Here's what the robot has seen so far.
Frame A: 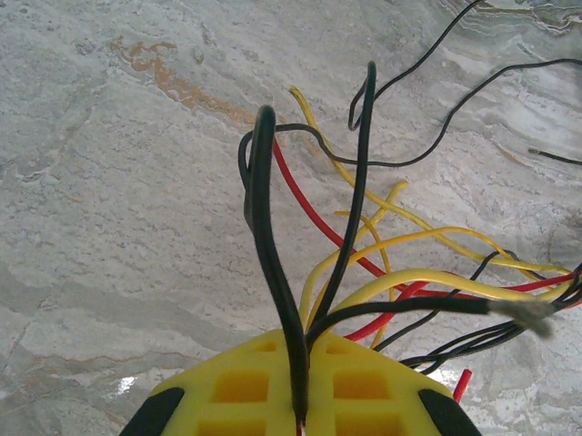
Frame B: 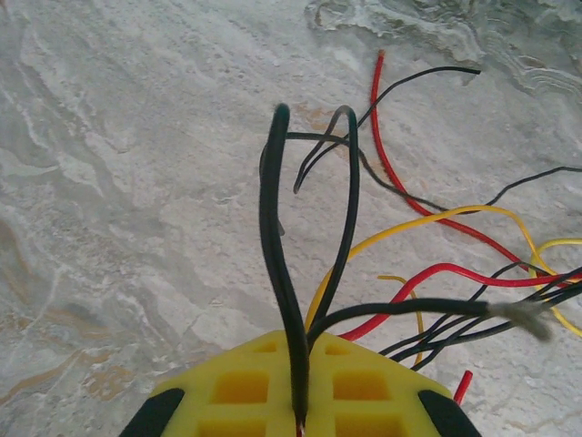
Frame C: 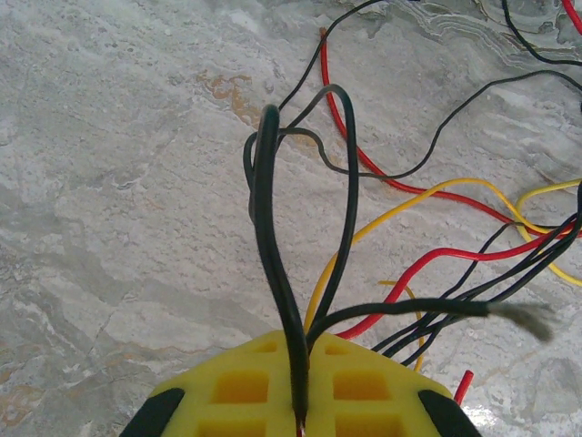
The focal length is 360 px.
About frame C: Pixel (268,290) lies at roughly 0.175 m from the camera.
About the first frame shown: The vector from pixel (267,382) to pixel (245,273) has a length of 0.095 m.
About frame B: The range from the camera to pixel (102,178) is 0.192 m.
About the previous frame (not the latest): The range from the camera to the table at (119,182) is 0.192 m.
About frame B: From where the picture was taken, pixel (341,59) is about 0.199 m away.
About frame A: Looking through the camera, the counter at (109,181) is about 0.153 m away.
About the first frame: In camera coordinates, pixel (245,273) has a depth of 0.161 m.
